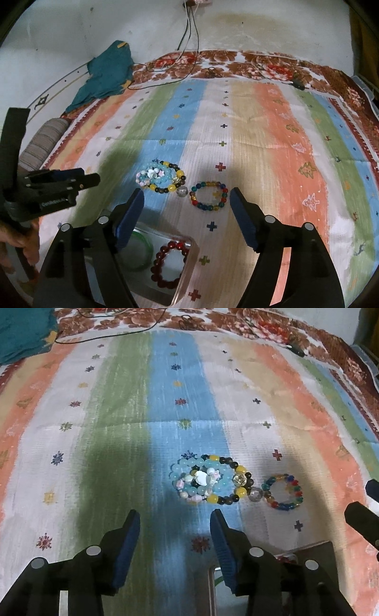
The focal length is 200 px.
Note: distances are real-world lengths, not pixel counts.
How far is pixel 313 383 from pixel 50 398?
69.0 cm

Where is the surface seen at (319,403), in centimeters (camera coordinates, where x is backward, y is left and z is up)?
(-41.2, -34.4, 15.3)

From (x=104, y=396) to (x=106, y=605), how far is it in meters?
0.32

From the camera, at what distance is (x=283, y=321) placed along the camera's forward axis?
68.1 centimetres

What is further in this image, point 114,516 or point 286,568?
point 114,516

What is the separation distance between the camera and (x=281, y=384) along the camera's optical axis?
417 mm

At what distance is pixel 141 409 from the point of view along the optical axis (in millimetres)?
304

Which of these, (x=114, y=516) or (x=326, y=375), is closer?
(x=114, y=516)

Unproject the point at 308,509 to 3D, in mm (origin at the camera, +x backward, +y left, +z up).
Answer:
(-247, -179, -68)

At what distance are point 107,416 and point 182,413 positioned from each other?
119 millimetres

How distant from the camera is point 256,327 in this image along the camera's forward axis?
61.2 centimetres

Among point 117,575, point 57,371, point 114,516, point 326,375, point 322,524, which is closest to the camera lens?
point 117,575

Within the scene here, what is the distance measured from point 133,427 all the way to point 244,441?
0.561 feet

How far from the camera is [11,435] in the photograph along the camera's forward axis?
0.24 m

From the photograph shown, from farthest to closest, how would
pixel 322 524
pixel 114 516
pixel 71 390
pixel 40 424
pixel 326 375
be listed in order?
pixel 326 375 > pixel 71 390 > pixel 40 424 > pixel 322 524 > pixel 114 516

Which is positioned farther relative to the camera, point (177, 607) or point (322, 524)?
point (322, 524)

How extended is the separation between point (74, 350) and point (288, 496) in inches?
23.33

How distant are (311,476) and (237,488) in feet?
0.47

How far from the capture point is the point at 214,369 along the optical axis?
398 mm

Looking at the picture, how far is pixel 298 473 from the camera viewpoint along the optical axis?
0.28 metres

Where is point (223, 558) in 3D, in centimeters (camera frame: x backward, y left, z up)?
(-8.6, -1.7, -4.6)

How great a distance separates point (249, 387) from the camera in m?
0.38

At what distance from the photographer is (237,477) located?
258 millimetres
